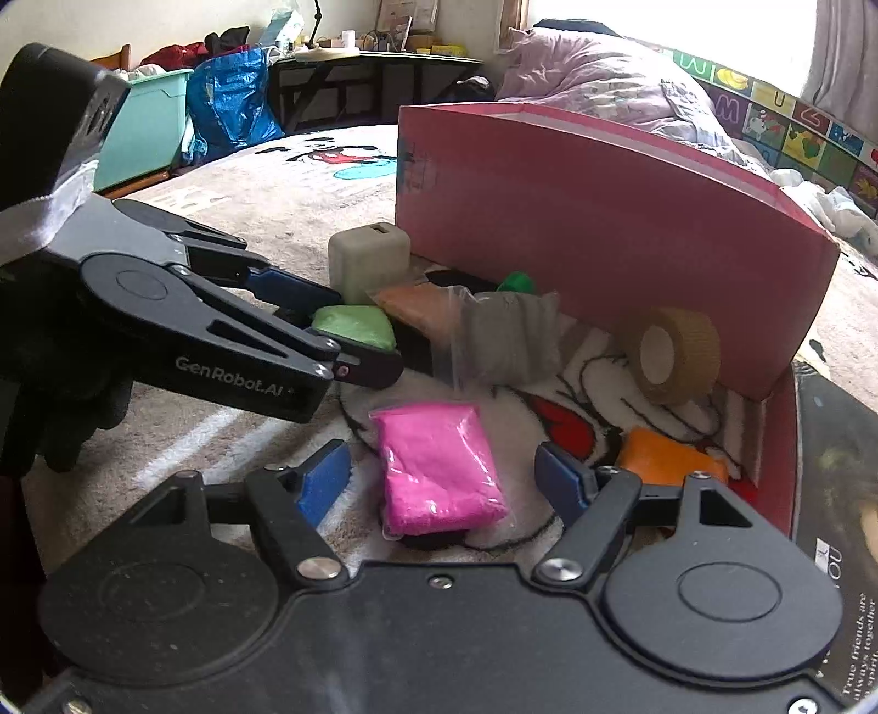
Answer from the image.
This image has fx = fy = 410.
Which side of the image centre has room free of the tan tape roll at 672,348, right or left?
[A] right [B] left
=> [B] left
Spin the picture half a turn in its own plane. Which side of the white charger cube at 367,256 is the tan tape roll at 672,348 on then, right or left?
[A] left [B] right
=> [A] left
